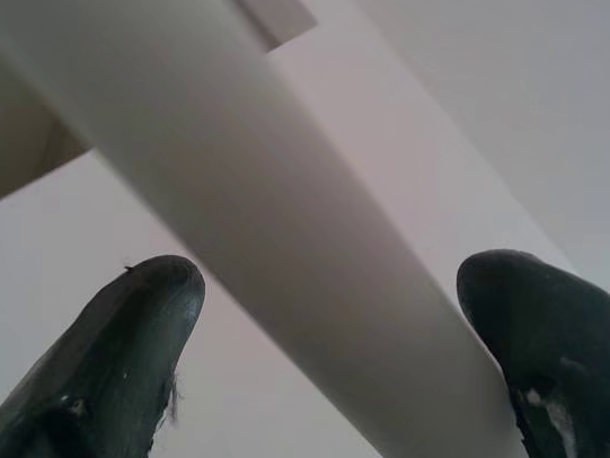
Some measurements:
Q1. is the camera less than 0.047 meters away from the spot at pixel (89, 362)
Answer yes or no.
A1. No.

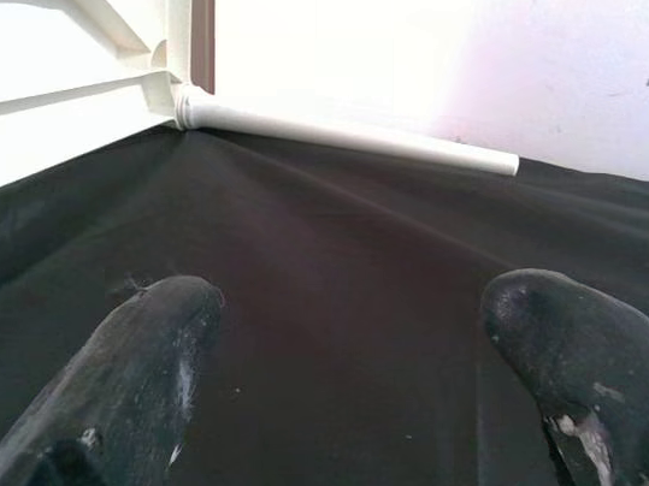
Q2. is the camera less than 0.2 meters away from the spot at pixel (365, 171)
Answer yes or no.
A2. No.

